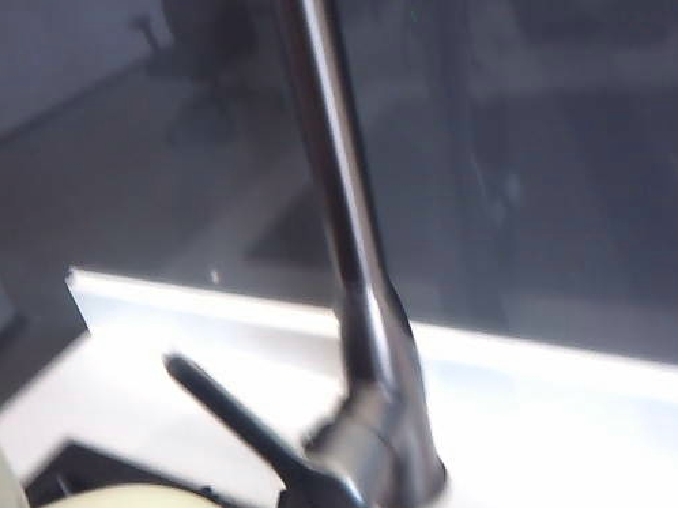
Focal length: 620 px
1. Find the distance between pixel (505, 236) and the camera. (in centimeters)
It's about 33.8 centimeters away.
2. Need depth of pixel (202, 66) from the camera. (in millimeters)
Somewhere near 363 millimeters.
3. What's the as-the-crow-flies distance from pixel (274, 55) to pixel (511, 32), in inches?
Close to 4.9 inches.
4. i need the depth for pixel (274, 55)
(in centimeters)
That's 33.7 centimeters.
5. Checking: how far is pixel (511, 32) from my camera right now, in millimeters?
Around 281 millimeters.
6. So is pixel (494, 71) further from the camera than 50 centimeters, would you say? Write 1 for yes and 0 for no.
0
